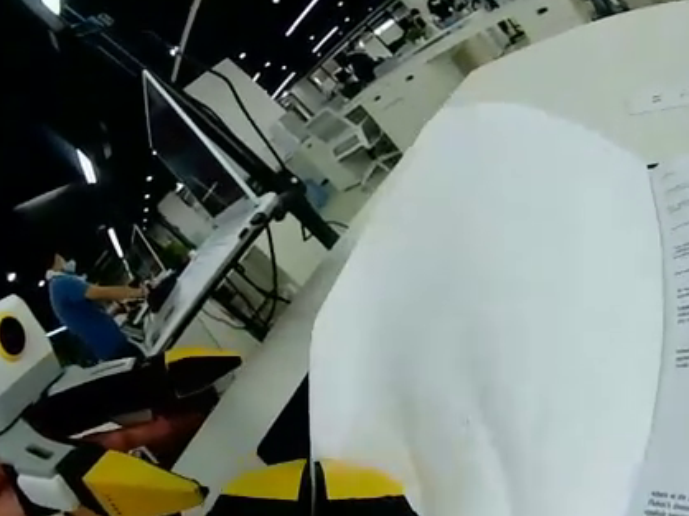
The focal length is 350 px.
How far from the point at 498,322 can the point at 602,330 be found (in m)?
0.074

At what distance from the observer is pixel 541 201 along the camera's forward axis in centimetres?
26.5

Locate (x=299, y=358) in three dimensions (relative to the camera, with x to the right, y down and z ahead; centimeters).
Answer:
(-4.8, 10.8, 36.3)

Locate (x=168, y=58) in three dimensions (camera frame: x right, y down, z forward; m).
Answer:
(-1.973, -2.504, 3.313)

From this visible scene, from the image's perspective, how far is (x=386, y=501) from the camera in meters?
0.075

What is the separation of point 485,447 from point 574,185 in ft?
0.731

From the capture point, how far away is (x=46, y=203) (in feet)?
3.779

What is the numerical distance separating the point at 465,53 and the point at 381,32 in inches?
105.46

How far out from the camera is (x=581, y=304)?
167 millimetres

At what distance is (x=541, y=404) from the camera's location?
14.2 centimetres

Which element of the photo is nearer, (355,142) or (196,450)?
(196,450)

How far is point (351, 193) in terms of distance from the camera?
3.586 metres

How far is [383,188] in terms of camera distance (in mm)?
601

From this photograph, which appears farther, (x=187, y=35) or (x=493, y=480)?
(x=187, y=35)

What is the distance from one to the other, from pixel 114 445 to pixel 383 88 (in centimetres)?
288.3

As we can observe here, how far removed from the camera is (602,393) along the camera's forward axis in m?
0.121

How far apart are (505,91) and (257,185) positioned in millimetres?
488

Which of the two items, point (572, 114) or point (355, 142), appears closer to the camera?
point (572, 114)

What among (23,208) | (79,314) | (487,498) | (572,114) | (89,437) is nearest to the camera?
(487,498)

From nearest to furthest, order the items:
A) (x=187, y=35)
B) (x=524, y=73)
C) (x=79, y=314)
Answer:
(x=524, y=73) < (x=79, y=314) < (x=187, y=35)

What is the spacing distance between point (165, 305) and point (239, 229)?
22.6 centimetres

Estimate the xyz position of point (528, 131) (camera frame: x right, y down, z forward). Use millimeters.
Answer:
(233, -168, 379)

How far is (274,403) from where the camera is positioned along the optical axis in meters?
0.329
